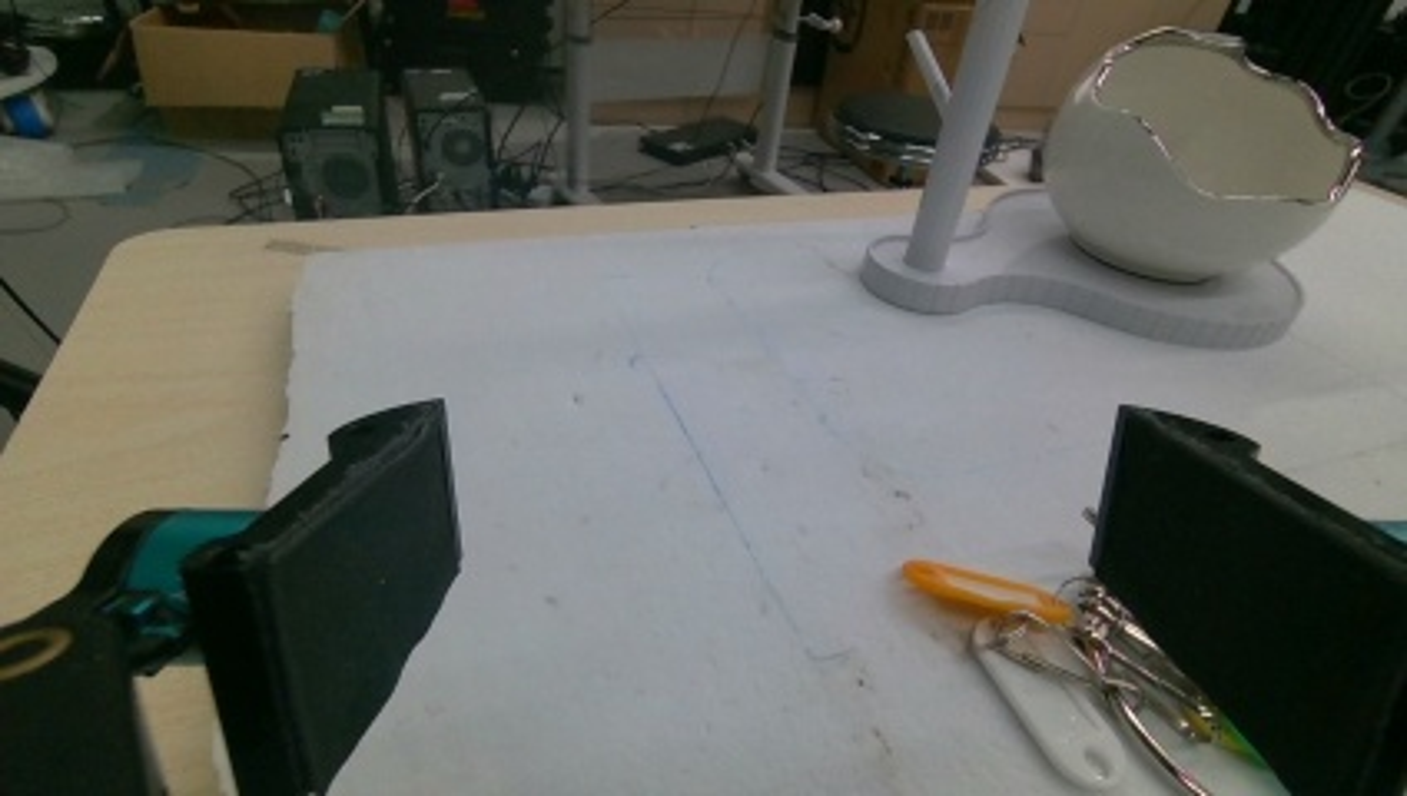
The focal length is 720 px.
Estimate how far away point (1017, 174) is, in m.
2.394
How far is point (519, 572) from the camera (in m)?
0.207
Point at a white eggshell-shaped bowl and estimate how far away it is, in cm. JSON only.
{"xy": [1199, 157], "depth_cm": 40.8}
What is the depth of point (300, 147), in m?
1.258
